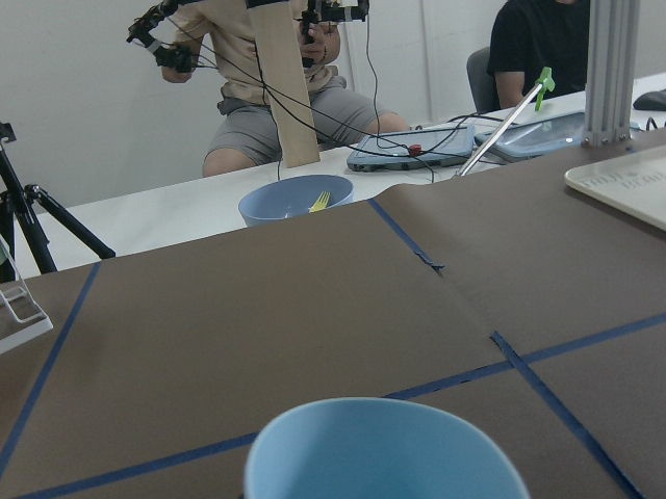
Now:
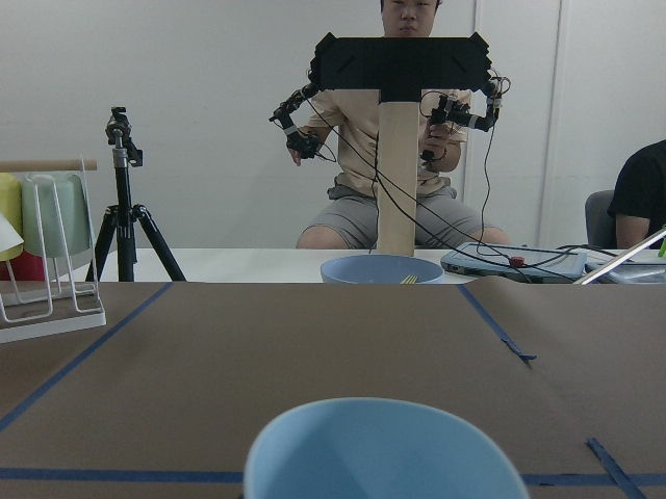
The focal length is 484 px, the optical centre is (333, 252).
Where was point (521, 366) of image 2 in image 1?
[435, 276]
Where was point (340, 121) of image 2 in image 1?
[209, 28]
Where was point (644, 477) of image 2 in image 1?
[533, 355]
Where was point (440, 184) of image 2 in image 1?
[329, 75]
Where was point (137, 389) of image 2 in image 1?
[116, 389]
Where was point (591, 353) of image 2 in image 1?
[487, 249]
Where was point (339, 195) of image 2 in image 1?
[231, 109]
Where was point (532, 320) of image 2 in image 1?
[436, 226]
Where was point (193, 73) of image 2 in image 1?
out of view
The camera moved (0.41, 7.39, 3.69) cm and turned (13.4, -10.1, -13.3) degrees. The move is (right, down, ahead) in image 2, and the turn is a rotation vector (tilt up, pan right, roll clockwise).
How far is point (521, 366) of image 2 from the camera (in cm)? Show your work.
Match in image 1: (435, 276)
Lens distortion: small
With the camera's turn undone = (435, 276) rotated by (-13.4, 10.1, 13.3) degrees = (512, 433)
Disparity in y = 433 - 366 = 67 px
Pixels from centre = 433 - 252 = 181 px
Depth = (focal length * move down - pixels from centre * move ahead) / disparity = (484 * 7.39 - 181 * 3.69) / 67 = (3576.76 - 667.89) / 67 = 2908.87 / 67 = 43.4 cm
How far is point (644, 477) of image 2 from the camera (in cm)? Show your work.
Match in image 1: (533, 355)
Lens distortion: small
With the camera's turn undone = (533, 355) rotated by (-13.4, 10.1, 13.3) degrees = (618, 564)
Disparity in y = 564 - 477 = 87 px
Pixels from centre = 564 - 252 = 312 px
Depth = (focal length * move down - pixels from centre * move ahead) / disparity = (484 * 7.39 - 312 * 3.69) / 87 = (3576.76 - 1151.28) / 87 = 2425.48 / 87 = 27.9 cm
